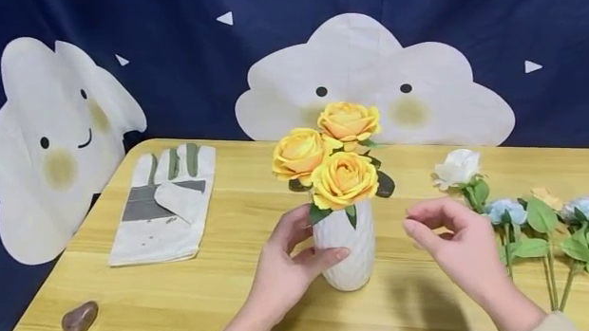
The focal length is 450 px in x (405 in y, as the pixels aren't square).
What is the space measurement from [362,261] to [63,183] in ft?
1.49

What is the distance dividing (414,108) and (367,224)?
0.31m

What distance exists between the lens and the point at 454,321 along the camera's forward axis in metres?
0.52

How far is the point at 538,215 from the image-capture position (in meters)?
0.57

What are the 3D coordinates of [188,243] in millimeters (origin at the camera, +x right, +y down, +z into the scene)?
(-150, 124, 647)

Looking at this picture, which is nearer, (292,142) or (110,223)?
(292,142)

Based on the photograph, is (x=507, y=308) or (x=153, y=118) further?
(x=153, y=118)

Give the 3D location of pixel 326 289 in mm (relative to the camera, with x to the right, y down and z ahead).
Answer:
(41, 180, 578)

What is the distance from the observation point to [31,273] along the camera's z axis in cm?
61.1

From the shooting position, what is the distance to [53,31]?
2.240 feet

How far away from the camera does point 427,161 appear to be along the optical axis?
0.72 m

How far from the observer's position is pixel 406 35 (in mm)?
616

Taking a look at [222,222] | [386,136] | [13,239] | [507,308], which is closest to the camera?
[507,308]

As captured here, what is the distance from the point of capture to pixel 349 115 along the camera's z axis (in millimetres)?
399

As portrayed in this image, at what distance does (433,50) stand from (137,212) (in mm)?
521

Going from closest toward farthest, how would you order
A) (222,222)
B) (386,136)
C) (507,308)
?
(507,308) → (222,222) → (386,136)

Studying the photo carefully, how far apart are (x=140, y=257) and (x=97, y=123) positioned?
10.80 inches

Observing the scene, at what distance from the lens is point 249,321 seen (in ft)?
1.44

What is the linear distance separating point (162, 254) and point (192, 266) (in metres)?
0.05

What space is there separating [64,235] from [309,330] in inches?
15.49

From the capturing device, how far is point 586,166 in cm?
66.7

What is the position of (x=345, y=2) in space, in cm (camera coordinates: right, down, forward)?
(6.8, -24.4, 59.3)

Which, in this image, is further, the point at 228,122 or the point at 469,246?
the point at 228,122
